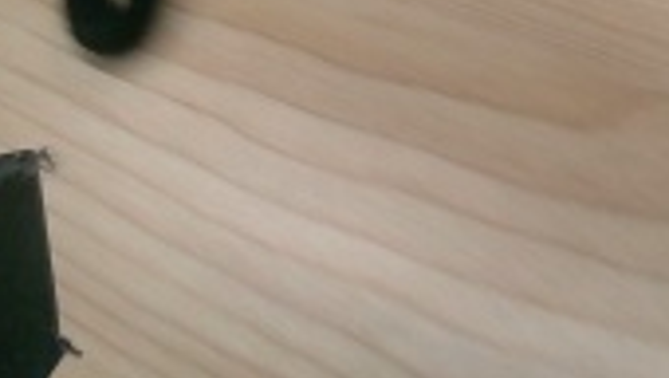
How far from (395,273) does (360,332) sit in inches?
0.46

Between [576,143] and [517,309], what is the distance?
0.109 feet

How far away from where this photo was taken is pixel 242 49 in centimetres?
17.1

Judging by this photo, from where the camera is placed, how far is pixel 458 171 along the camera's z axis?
0.500ft

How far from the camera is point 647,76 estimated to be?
0.513 ft

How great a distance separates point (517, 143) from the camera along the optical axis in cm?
15.3

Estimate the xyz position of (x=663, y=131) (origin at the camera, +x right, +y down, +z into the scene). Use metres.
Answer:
(0.060, -0.010, 0.151)

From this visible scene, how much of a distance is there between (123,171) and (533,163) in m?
0.075

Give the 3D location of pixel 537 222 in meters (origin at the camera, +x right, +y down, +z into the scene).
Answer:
(0.035, 0.006, 0.146)

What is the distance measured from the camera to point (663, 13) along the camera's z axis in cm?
16.2

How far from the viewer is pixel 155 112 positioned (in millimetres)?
167

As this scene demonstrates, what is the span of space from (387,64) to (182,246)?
0.051 m

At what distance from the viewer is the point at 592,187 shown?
0.148 meters

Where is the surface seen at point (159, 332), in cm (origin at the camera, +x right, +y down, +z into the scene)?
(-2.9, 2.3, 14.6)

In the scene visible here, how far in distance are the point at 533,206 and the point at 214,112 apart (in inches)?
2.47

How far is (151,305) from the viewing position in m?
0.149

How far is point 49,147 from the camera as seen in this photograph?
167 mm

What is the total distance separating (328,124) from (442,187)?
0.99 inches
